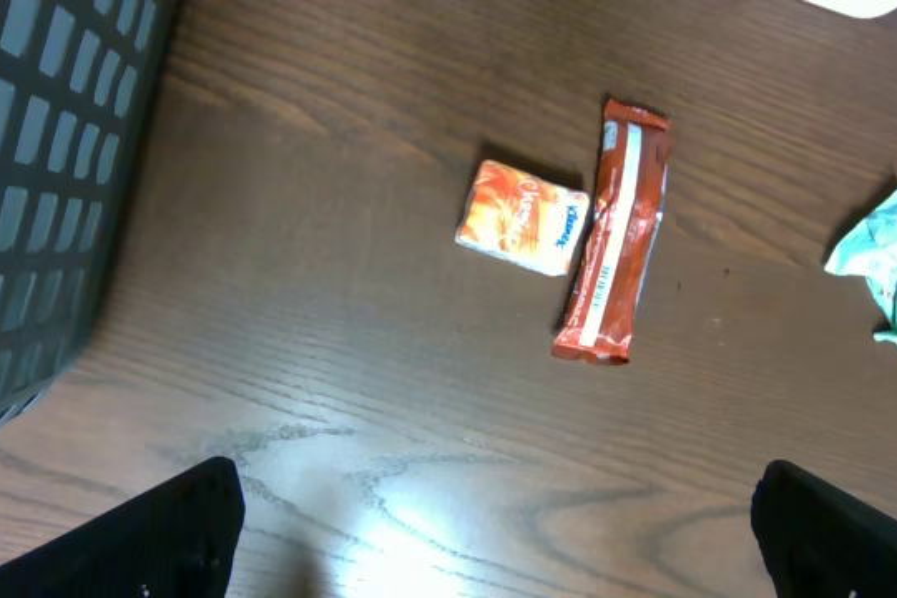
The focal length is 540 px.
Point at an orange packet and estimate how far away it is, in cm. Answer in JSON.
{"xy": [595, 338], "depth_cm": 34.9}
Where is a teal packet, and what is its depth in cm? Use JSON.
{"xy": [886, 251], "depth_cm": 38.2}
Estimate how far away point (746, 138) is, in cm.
38.3
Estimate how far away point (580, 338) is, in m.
0.35
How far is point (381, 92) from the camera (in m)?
0.35
